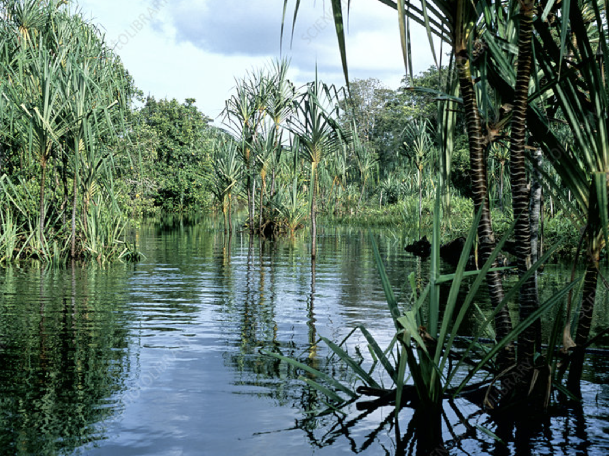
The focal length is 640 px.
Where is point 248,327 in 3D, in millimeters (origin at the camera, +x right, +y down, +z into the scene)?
(-602, 1071, 6878)

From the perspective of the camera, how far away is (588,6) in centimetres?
603

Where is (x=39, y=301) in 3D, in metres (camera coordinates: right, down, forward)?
(-3.38, 0.94, 8.13)

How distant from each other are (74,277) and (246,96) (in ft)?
36.7

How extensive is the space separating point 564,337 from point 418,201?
2439 centimetres

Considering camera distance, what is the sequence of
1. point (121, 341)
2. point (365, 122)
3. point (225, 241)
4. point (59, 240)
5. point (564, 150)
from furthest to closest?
point (365, 122), point (225, 241), point (59, 240), point (121, 341), point (564, 150)

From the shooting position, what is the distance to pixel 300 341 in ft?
20.0

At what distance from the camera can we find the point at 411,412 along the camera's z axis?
13.2ft

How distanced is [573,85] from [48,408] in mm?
3702

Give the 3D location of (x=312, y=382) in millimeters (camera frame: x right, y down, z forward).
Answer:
(48, 883, 3648)

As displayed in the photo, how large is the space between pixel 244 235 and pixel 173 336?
16.7 meters

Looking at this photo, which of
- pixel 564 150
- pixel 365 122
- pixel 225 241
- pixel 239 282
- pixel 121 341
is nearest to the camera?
pixel 564 150

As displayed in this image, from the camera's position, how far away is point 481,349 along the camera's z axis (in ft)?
17.5

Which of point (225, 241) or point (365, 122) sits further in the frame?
point (365, 122)

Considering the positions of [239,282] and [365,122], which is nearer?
[239,282]

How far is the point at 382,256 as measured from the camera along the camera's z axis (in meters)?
15.1

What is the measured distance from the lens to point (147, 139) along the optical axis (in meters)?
36.3

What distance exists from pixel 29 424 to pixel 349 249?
14.3 metres

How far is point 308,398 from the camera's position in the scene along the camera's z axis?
4.26 m

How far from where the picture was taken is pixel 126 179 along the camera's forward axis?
29080mm

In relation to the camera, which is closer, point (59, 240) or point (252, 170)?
point (59, 240)

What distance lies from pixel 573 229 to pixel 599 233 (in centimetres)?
1156

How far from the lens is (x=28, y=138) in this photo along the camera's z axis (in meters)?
11.0
